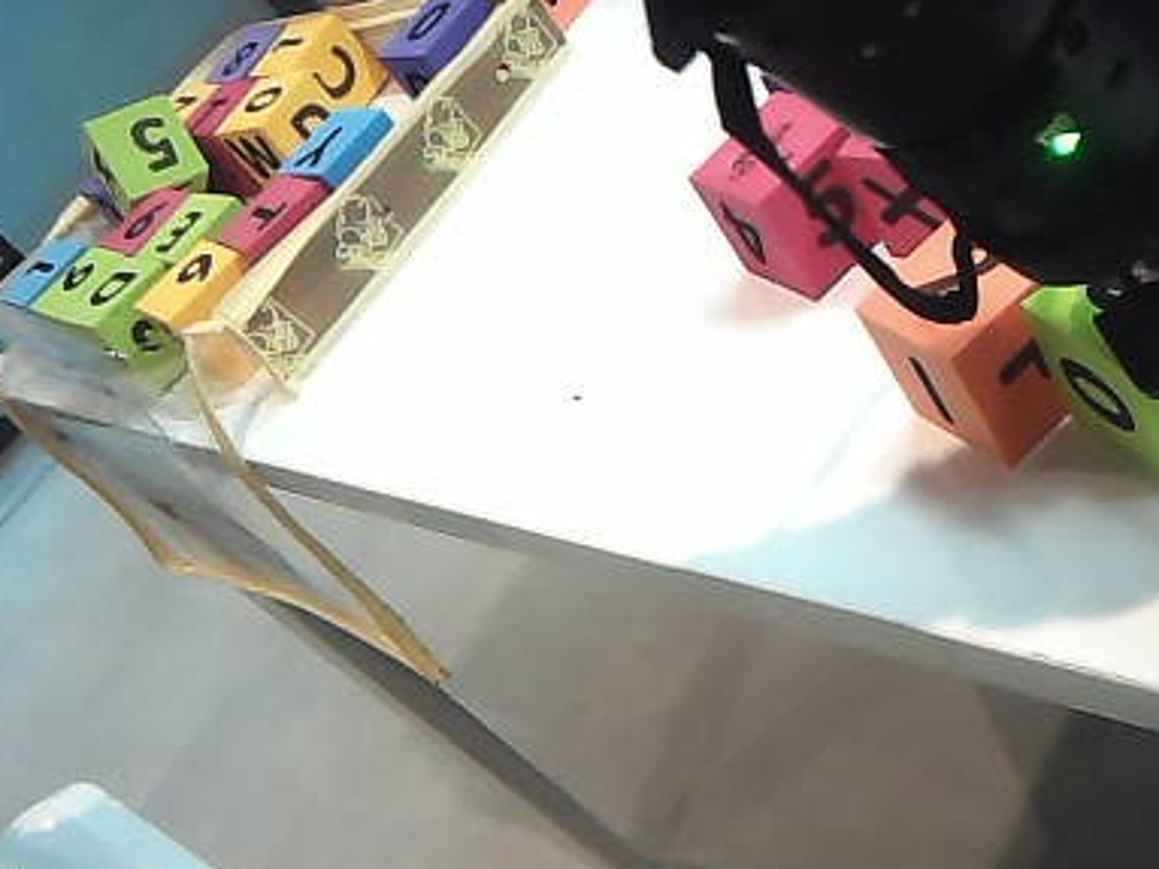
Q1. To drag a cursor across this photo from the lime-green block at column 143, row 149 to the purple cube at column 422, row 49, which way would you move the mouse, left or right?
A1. right

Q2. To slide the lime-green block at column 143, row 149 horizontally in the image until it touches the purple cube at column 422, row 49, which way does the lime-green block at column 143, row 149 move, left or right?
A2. right

